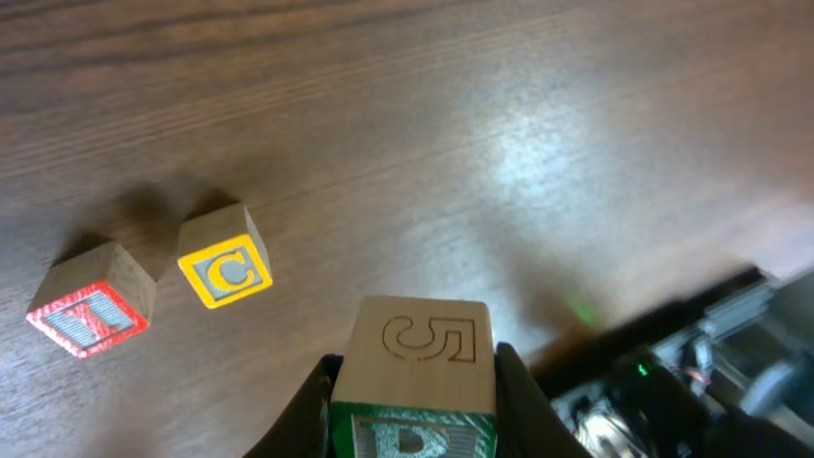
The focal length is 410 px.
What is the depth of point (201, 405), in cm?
24.4
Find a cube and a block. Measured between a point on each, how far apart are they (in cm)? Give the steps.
Cube: at (224, 265), depth: about 16.8 cm
Block: at (94, 298), depth: about 15.7 cm
Gap across the image: about 4.7 cm
Depth gap = 16.8 - 15.7 = 1.1 cm
Total distance = sqrt(gap across the image^2 + depth gap^2) = sqrt(4.7^2 + 1.1^2) = 4.8 cm
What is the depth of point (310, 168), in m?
0.20
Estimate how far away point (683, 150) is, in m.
0.30
